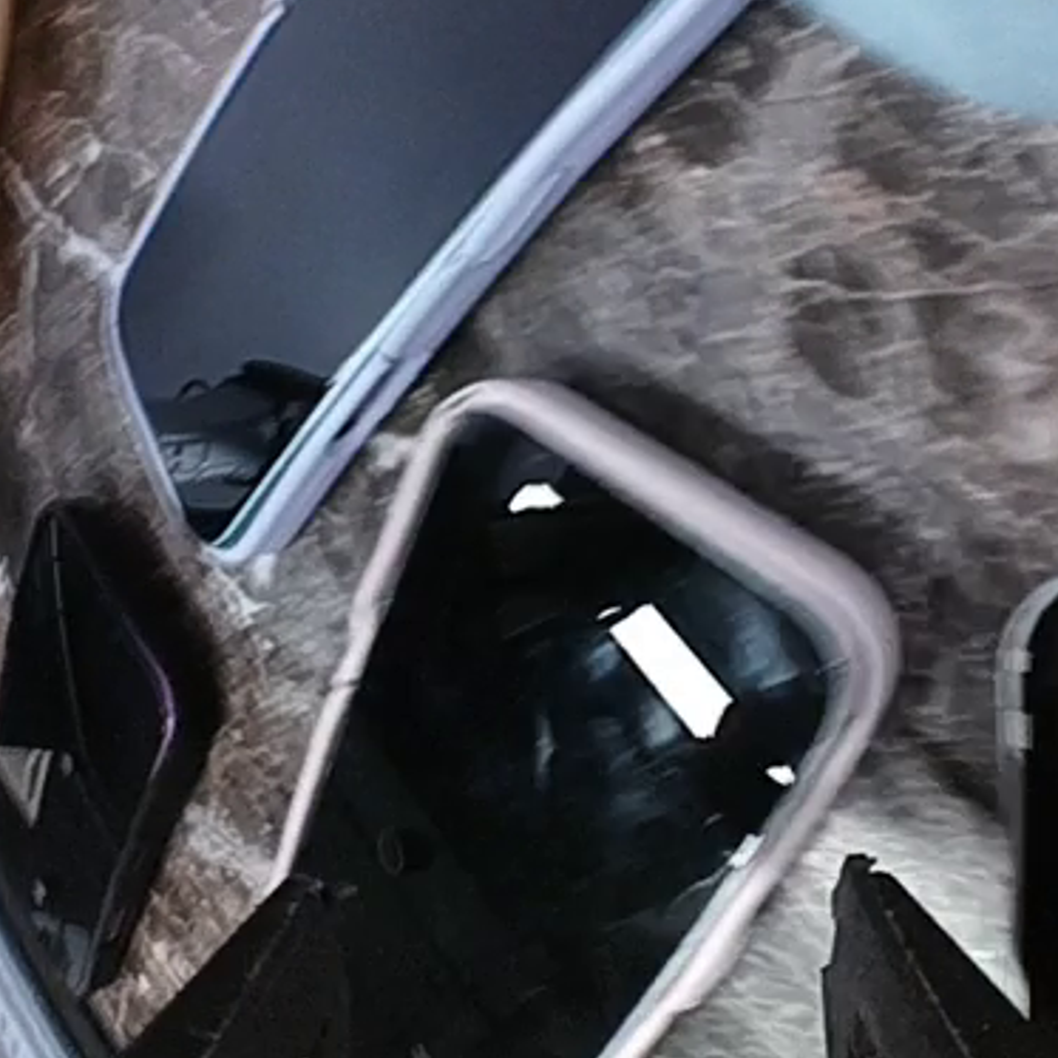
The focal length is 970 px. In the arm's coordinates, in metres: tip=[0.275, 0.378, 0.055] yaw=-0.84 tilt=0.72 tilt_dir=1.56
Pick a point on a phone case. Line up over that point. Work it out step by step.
Phone case: pixel (789, 565)
Going straight down, the gripper lands at: (706, 839)
Gap right in the picture ≈ 0.010 m
Gap up in the picture ≈ 0.037 m
Picture right, in the arm's axes = (cos(yaw), sin(yaw)) = (cos(-0.84), sin(-0.84)) = (0.667, -0.745)
Picture up, in the arm's axes = (-sin(yaw), cos(yaw)) = (0.745, 0.667)
Move = gap right · picture right + gap up · picture up = 0.010 · (0.667, -0.745) + 0.037 · (0.745, 0.667) = (0.034, 0.017) m
New position = tip + move = (0.275, 0.378) + (0.034, 0.017) = (0.309, 0.395) m
Distance to move = √(0.034² + 0.017²) = 0.038 m
Lined up before the move (within 0.02 m)? 0.038 ≥ 0.02, so no
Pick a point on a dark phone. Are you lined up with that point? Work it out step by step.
Dark phone: pixel (109, 699)
Going straight down, the gripper lands at: (706, 839)
Gap right in the picture ≈ -0.152 m
Gap up in the picture ≈ -0.008 m (measured parallel to the ground, though from here the point appears above the landing spot)
Picture right, in the arm's axes = (cos(yaw), sin(yaw)) = (cos(-0.84), sin(-0.84)) = (0.667, -0.745)
Picture up, in the arm's axes = (-sin(yaw), cos(yaw)) = (0.745, 0.667)
Move = gap right · picture right + gap up · picture up = -0.152 · (0.667, -0.745) + (-0.008) · (0.745, 0.667) = (-0.107, 0.108) m
New position = tip + move = (0.275, 0.378) + (-0.107, 0.108) = (0.168, 0.486) m
Distance to move = √((-0.107)² + 0.108²) = 0.152 m
Lined up (within 0.02 m)? 0.152 ≥ 0.02, so no
